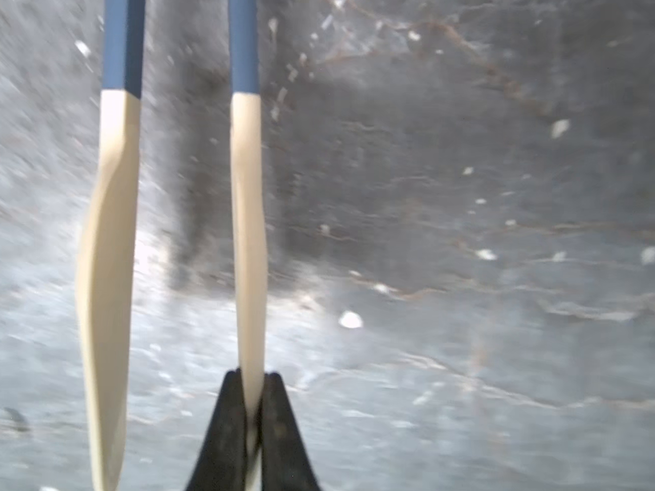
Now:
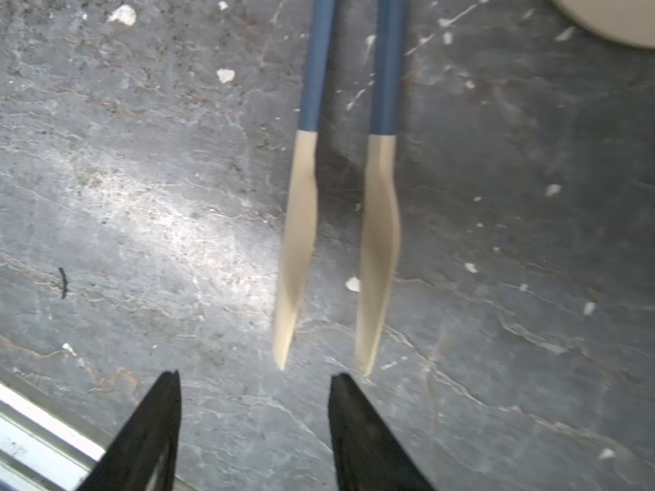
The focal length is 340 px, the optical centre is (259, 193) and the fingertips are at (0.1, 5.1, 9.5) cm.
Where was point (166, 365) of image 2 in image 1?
[166, 477]
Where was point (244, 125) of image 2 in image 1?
[156, 179]
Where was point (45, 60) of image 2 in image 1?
out of view
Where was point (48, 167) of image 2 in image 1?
out of view
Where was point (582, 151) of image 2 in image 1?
[584, 68]
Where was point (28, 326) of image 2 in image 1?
[1, 481]
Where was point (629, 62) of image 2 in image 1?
out of view
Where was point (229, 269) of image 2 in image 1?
[198, 349]
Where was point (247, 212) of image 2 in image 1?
[196, 278]
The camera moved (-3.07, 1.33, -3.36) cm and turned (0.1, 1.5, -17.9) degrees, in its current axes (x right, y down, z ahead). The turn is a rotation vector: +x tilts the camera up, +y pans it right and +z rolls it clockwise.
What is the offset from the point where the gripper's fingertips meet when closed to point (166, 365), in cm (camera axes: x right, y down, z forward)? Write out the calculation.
Same point in image 1: (166, 477)
Lens distortion: small
With the camera's turn undone = (166, 477) rotated by (-0.1, -1.5, 17.9) degrees = (72, 437)
Shift in x = 72 - 166 = -94 px
Pixels from centre = 72 - 259 = -187 px
Depth = (focal length * move right - pixels from centre * move ahead) / shift = (340 * (-3.07) - (-187) * (-3.36)) / (-94) = (-1043.8 - 628.32) / (-94) = -1672.12 / (-94) = 17.8 cm
Right of the camera ~ -4.9 cm
Down from the camera ~ 8.4 cm
From the fingertips = (right, down, depth) - fingertips = (-4.9, 8.4, 17.8) - (0.1, 5.1, 9.5) = (-5.0, 3.3, 8.3) cm
Between the fingers? no
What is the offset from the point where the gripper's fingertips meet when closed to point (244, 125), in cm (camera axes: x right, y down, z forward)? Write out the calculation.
Same point in image 1: (156, 179)
Lens distortion: small
With the camera's turn undone = (156, 179) rotated by (-0.1, -1.5, 17.9) degrees = (156, 147)
Shift in x = 156 - 244 = -88 px
Pixels from centre = 156 - 259 = -103 px
Depth = (focal length * move right - pixels from centre * move ahead) / shift = (340 * (-3.07) - (-103) * (-3.36)) / (-88) = (-1043.8 - 346.08) / (-88) = -1389.88 / (-88) = 15.8 cm
Right of the camera ~ -0.7 cm
Down from the camera ~ -3.0 cm
From the fingertips = (right, down, depth) - fingertips = (-0.7, -3.0, 15.8) - (0.1, 5.1, 9.5) = (-0.8, -8.1, 6.3) cm
Between the fingers? no
